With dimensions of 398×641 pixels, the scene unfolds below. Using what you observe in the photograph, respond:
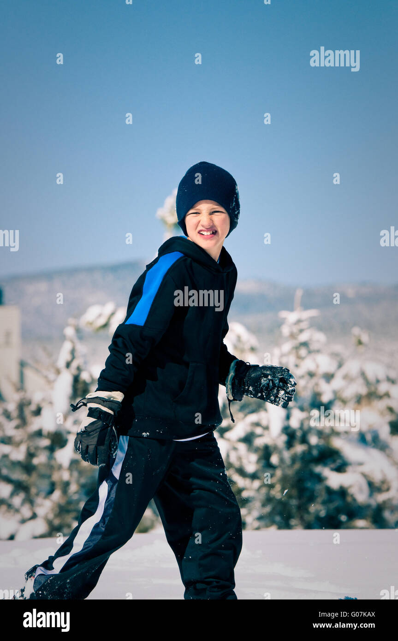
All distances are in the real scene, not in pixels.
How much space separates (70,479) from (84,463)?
0.23 metres

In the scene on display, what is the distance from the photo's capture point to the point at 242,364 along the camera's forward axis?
8.11 feet

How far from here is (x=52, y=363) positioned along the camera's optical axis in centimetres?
695

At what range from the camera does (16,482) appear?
717 cm

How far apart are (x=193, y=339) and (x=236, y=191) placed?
64cm

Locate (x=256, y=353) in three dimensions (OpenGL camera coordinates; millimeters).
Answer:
(639, -365, -6801)

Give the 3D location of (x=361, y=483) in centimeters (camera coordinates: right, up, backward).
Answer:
(182, -184, -689)

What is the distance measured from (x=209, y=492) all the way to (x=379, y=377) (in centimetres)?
532

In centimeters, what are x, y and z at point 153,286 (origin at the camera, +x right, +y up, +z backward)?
(-16, 12, -211)

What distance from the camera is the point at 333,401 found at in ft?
22.6

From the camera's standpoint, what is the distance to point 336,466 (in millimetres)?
6992

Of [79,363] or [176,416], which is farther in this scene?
[79,363]

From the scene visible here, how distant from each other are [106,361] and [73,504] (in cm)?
546

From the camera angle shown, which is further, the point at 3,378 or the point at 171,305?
the point at 3,378

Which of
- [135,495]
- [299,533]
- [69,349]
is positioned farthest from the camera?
[69,349]

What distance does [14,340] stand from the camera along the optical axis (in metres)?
10.1

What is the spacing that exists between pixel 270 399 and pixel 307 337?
4675mm

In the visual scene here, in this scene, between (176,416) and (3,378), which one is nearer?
(176,416)

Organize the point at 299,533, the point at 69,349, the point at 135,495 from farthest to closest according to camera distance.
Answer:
1. the point at 69,349
2. the point at 299,533
3. the point at 135,495

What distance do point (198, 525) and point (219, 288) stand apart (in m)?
0.85

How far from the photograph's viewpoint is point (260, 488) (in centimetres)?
687

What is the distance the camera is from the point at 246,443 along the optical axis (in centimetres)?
688

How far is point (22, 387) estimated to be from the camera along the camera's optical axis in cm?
721
